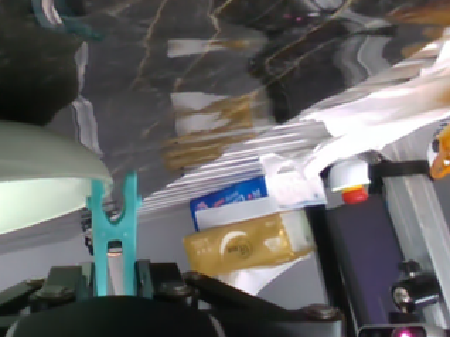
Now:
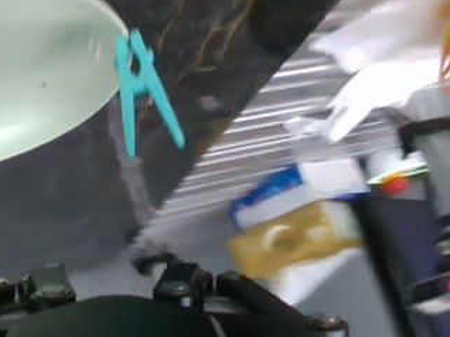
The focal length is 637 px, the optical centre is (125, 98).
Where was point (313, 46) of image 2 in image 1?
[303, 117]
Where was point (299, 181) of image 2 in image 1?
[263, 193]
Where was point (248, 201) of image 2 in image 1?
[209, 202]
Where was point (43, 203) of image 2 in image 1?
hidden
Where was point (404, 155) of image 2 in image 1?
[372, 188]
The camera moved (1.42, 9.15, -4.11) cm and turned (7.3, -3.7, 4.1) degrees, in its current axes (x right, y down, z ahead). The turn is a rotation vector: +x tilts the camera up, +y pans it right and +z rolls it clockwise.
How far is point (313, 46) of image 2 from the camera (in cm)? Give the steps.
Same point in image 1: (303, 117)
Lens distortion: small
Without the rotation = (303, 117) rotated by (-7.3, 3.7, -4.1) degrees = (354, 185)
Disparity in y = 185 - 46 = 139 px
Pixels from centre = 185 - 98 = 87 px
Depth = (focal length * move down - pixels from centre * move ahead) / disparity = (637 * 9.15 - 87 * (-4.11)) / 139 = (5828.55 - (-357.57)) / 139 = 6186.12 / 139 = 44.5 cm
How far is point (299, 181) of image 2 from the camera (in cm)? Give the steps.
Same point in image 1: (263, 193)
Lens distortion: small
Without the rotation = (263, 193) rotated by (-7.3, 3.7, -4.1) degrees = (321, 268)
Disparity in y = 268 - 181 = 87 px
Pixels from centre = 268 - 98 = 170 px
Depth = (focal length * move down - pixels from centre * move ahead) / disparity = (637 * 9.15 - 170 * (-4.11)) / 87 = (5828.55 - (-698.7)) / 87 = 6527.25 / 87 = 75.0 cm
